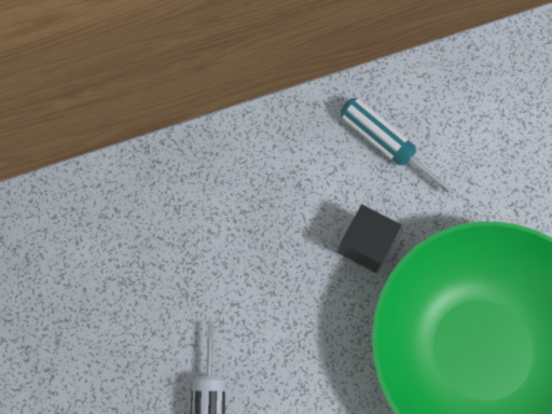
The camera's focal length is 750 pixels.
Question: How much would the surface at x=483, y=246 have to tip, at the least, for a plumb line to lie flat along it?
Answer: 38°

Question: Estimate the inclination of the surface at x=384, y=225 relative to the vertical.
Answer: 90°

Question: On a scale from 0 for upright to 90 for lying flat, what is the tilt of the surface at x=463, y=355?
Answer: 90°

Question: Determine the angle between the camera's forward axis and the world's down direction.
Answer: 16°

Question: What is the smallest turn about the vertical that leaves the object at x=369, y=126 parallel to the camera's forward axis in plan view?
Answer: 47°

